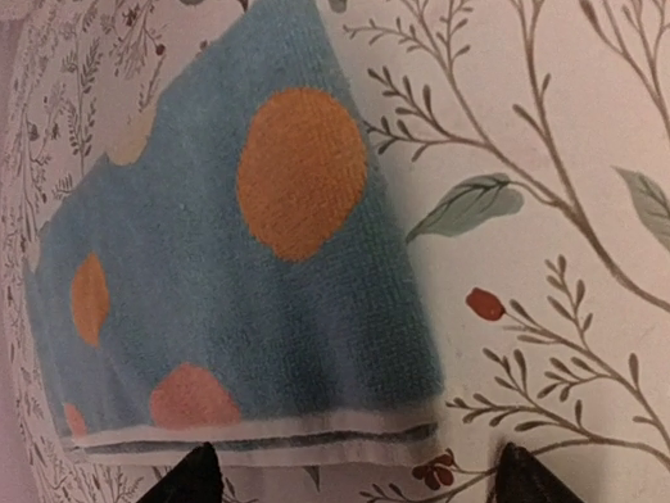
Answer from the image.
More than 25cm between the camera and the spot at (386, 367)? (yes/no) no
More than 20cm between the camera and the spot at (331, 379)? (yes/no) no
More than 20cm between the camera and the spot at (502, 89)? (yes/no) no
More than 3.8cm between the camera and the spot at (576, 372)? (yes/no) yes
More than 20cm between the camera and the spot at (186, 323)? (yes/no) no
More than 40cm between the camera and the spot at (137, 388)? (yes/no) no
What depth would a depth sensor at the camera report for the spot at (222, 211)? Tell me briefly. 13.5cm, roughly.
